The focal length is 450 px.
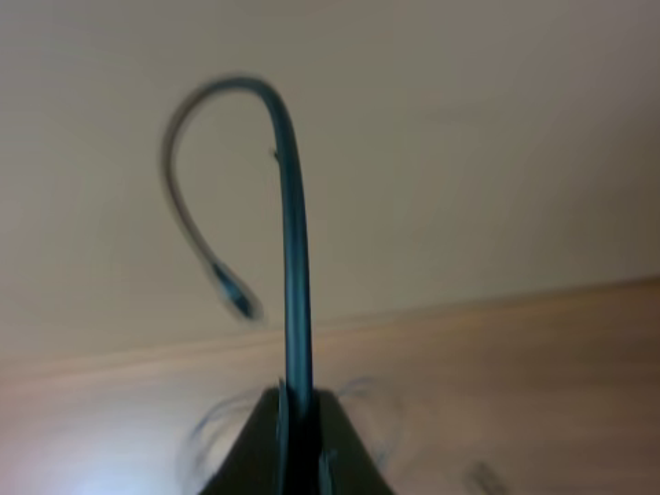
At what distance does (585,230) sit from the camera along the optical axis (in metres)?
0.548

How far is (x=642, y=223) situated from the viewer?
546 mm

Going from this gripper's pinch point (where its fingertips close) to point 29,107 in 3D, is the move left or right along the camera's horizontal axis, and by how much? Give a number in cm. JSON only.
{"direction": "left", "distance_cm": 25.7}

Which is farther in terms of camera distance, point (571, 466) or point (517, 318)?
point (517, 318)

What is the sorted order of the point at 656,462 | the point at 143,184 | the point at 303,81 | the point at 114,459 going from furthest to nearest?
the point at 114,459
the point at 656,462
the point at 143,184
the point at 303,81

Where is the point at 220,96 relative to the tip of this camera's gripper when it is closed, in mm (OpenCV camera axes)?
(-88, -165, 284)

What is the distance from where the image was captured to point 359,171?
45.4 centimetres

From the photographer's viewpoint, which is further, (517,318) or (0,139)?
(517,318)

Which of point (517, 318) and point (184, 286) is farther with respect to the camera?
point (517, 318)

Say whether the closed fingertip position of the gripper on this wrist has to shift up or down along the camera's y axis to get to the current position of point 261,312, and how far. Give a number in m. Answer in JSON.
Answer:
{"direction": "down", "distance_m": 0.059}

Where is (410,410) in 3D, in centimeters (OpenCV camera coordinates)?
(10.3, 21.1, 58.4)

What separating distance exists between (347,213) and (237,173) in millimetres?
130

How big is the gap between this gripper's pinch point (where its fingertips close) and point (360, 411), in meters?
0.535

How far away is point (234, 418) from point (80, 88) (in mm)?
460

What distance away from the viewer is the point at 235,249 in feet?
1.745

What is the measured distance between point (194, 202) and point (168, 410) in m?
0.350

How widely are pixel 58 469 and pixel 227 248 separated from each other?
16.78 inches

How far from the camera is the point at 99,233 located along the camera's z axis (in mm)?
493

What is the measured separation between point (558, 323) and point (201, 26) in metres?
0.570

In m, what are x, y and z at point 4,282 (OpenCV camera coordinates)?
(-0.422, 0.046, 0.548)

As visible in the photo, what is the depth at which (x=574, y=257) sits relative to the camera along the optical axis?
23.22 inches

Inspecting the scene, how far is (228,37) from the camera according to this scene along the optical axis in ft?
1.119

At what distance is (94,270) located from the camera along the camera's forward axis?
543 millimetres

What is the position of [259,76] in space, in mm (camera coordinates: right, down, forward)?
(-59, -143, 367)

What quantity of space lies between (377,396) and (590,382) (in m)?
0.261

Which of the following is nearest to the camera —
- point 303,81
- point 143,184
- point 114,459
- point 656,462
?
point 303,81

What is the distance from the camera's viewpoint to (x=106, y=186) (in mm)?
443
